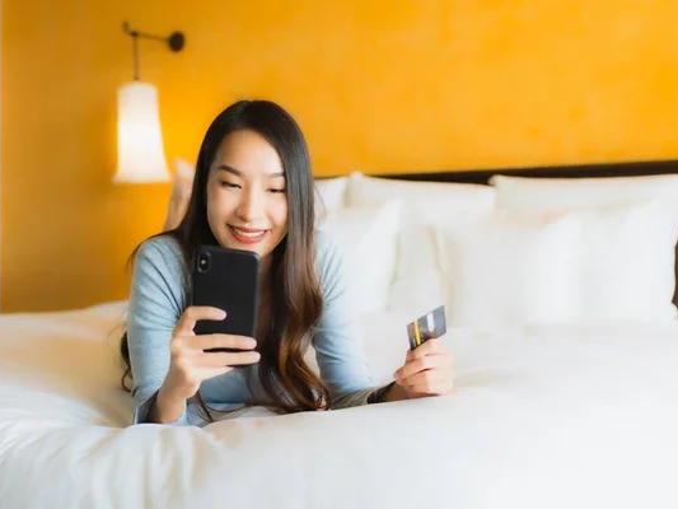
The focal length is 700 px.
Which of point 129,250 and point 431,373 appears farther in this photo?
point 129,250

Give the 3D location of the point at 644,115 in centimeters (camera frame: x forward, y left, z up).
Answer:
(212, -91, 42)

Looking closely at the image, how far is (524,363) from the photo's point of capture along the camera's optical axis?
1.29 meters

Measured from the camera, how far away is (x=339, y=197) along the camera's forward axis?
2.40 meters

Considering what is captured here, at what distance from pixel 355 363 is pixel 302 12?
1.96 metres

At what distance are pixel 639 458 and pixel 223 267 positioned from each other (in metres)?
0.65

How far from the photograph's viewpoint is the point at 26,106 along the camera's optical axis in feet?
12.0

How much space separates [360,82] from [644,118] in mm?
1026

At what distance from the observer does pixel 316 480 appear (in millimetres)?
752

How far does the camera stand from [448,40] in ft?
8.05

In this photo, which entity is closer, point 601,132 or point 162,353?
point 162,353

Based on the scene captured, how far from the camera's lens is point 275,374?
1.17 m

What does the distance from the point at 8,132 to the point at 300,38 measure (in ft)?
6.13

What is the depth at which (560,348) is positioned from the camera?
1.43 metres

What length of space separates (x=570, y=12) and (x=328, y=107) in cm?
95

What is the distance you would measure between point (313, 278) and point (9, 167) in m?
3.12

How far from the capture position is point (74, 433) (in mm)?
873

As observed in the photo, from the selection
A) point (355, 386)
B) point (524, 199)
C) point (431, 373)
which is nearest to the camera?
point (431, 373)

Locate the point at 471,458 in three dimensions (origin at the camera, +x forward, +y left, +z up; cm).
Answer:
(83, -15, -24)

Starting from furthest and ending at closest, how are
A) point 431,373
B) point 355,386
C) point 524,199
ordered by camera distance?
1. point 524,199
2. point 355,386
3. point 431,373

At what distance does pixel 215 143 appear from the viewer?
1125mm

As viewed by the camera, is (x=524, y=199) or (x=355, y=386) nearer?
(x=355, y=386)

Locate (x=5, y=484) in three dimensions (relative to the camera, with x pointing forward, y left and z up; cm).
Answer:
(79, 37, -26)
